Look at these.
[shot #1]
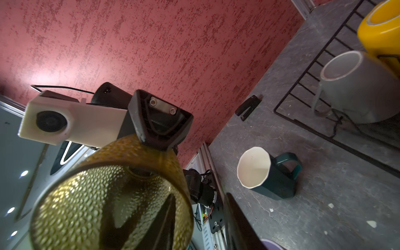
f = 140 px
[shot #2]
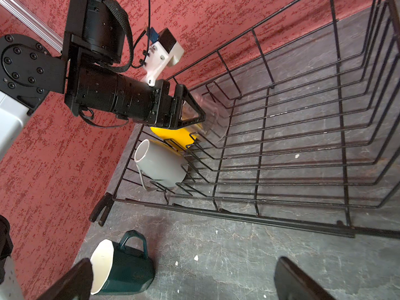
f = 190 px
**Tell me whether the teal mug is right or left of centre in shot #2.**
left

